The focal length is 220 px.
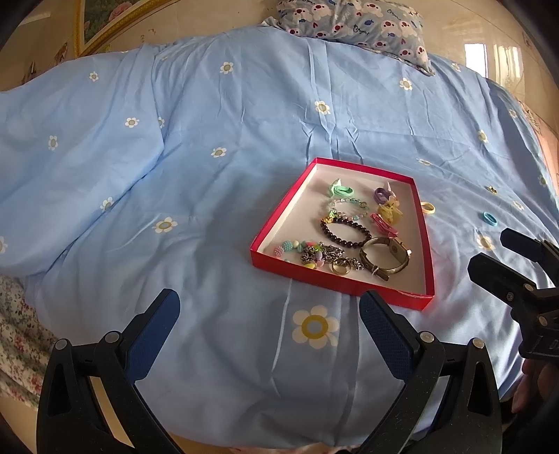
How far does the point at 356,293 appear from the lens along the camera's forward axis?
20.5cm

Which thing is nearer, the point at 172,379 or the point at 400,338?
the point at 400,338

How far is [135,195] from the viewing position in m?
0.484

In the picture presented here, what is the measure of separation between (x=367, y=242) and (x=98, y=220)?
0.569 meters

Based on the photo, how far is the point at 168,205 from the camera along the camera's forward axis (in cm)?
42.7

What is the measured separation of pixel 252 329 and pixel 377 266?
0.154 m

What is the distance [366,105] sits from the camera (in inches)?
20.40

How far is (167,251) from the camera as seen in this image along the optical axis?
0.315 meters

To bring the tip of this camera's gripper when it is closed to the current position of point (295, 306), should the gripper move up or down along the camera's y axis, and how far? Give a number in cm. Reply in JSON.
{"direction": "down", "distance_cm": 4.5}

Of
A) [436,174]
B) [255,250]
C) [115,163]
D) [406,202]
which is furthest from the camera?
[115,163]

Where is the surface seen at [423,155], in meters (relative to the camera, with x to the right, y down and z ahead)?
(0.436, -0.209, 0.467)

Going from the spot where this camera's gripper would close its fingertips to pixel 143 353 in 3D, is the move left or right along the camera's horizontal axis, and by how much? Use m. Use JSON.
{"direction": "left", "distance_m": 0.048}

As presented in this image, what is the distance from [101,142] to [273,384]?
72.2cm

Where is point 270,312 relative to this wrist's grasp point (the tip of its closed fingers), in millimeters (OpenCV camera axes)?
(2, 52, 83)

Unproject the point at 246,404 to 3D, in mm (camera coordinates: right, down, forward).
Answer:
(-21, 167, 155)

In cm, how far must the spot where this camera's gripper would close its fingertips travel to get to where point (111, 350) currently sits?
9.7

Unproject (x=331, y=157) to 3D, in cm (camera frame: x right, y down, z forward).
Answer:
(16.1, -18.5, 51.7)

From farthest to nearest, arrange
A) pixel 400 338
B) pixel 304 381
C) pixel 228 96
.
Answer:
1. pixel 228 96
2. pixel 304 381
3. pixel 400 338

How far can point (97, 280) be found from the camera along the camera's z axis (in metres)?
0.268

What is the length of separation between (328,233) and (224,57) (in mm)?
649

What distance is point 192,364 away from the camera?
189 mm

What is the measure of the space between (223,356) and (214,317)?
48 mm

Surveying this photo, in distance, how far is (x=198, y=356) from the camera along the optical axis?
0.641 feet

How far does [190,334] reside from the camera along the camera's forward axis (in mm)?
216

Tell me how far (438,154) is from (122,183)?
901 mm

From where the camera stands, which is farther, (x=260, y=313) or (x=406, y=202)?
(x=406, y=202)

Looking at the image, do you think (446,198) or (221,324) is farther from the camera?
(446,198)
